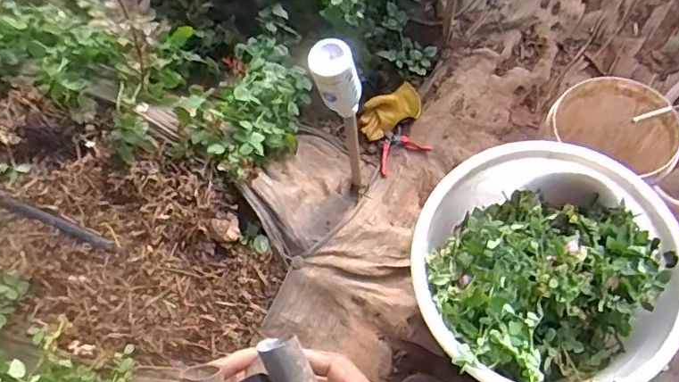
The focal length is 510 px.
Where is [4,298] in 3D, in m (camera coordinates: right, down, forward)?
(-0.682, 0.224, 1.069)

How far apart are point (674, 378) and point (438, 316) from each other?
586 millimetres

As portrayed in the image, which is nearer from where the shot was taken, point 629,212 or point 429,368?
point 629,212

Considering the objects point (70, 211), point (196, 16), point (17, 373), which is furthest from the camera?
point (196, 16)

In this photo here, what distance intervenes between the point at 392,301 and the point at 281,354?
3.086ft

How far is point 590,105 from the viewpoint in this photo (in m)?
1.259

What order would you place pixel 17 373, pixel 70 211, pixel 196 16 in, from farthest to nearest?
pixel 196 16 → pixel 70 211 → pixel 17 373

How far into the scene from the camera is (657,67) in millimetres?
1509

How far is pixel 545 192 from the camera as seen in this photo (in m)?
1.154

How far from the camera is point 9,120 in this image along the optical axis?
1.231 metres

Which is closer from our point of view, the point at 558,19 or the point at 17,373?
the point at 17,373

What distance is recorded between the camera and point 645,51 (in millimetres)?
1520

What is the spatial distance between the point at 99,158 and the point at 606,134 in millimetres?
1214

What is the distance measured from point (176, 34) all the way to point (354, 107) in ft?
1.945

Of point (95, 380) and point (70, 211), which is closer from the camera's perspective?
point (95, 380)

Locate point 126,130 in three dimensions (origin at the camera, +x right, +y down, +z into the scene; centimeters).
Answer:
(-46.7, -12.7, 117.8)

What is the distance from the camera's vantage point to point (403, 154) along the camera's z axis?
1.454m

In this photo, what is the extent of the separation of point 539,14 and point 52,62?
132.8cm

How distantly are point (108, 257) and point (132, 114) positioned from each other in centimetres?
31.9

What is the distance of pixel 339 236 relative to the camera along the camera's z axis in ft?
4.212

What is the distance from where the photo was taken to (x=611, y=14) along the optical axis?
157.7 cm

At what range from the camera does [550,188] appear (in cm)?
114.8

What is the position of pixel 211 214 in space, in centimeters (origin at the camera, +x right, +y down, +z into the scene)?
(-28.4, 5.8, 117.0)
